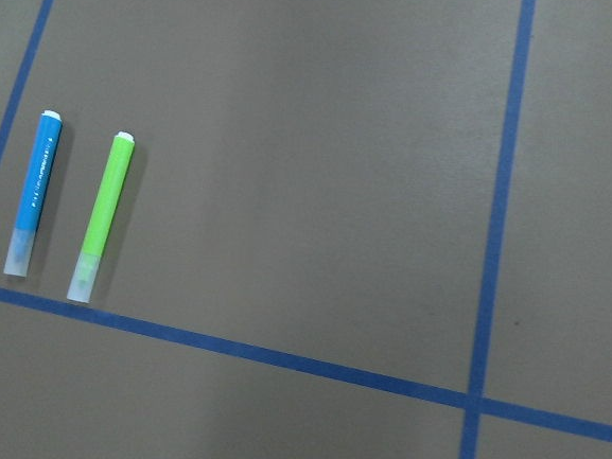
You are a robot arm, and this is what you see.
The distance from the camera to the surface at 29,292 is 377 millimeters.
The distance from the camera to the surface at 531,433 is 311 millimeters.
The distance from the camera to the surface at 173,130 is 392 millimeters.
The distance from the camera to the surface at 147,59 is 410 millimeters.
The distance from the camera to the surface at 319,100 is 382 millimeters.
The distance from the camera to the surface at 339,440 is 325 millimeters.
